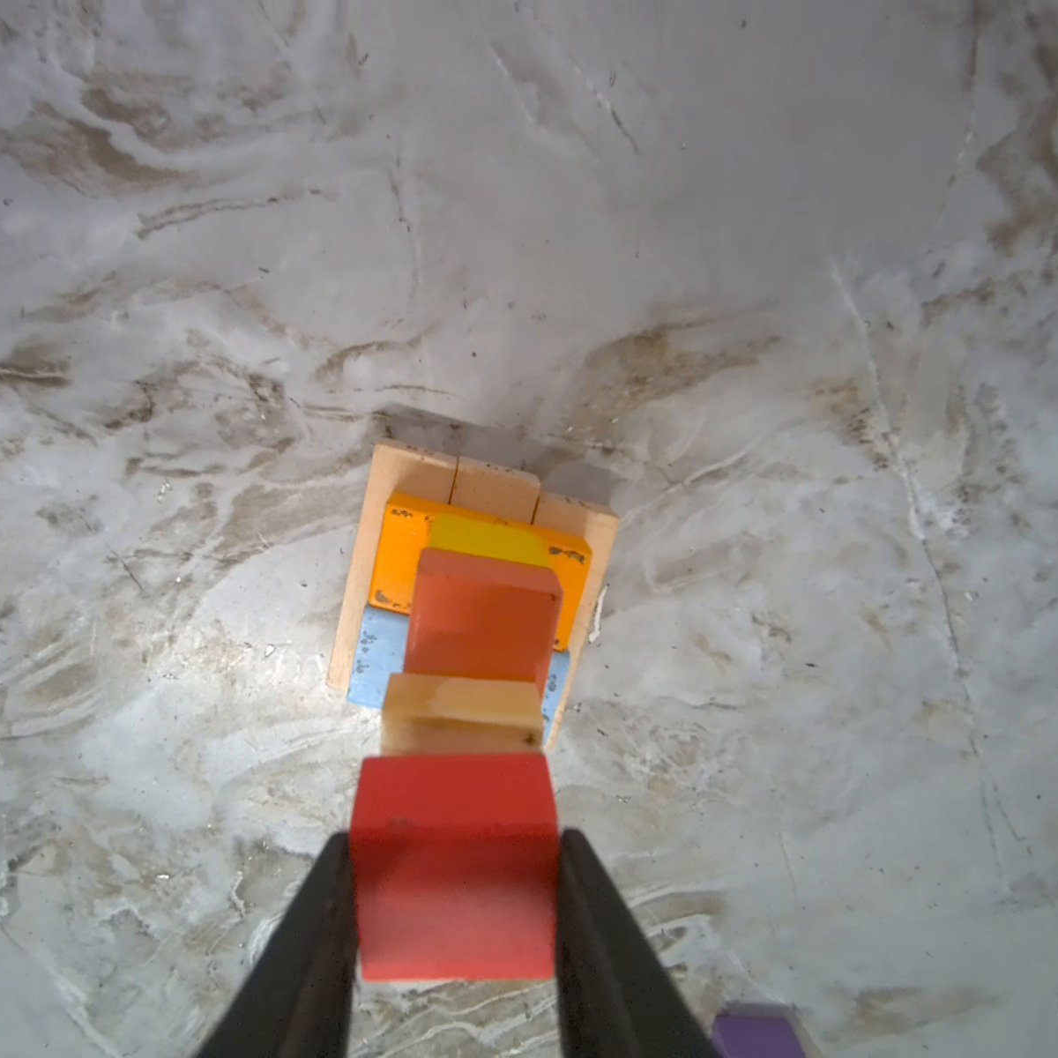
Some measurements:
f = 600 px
1. Please check if the red block near (455, 821)'s width goes beyond 1 cm. Reply YES or NO.
YES.
2. Which of the yellow block near (443, 714) and the red block near (455, 821) is at the front, depth-wise?
The red block.
